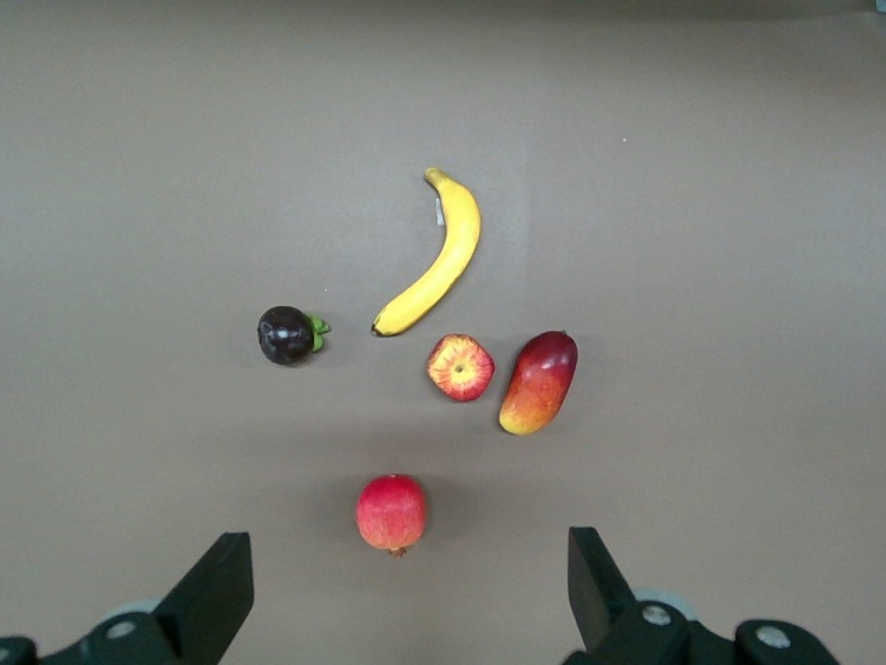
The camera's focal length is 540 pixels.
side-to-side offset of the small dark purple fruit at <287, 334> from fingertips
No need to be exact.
16 centimeters to the left to line up with the small dark purple fruit at <287, 334>.

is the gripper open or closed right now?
it's open, with its two black fingers spread apart.

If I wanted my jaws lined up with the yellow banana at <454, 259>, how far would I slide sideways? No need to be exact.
Close to 2 centimeters to the right.

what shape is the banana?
it's long and curved, like a crescent.

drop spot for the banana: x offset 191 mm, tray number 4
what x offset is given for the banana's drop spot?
the x offset is 191 mm.

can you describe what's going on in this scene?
a handful of fruits, or fake ones, are spread out on a plain grey surface, including a banana, a red-and-yellow apple and a dark purple round one with green leafy bits. two black gripper fingers reach in from the bottom corners.

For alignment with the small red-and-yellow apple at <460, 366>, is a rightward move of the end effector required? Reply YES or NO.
YES.

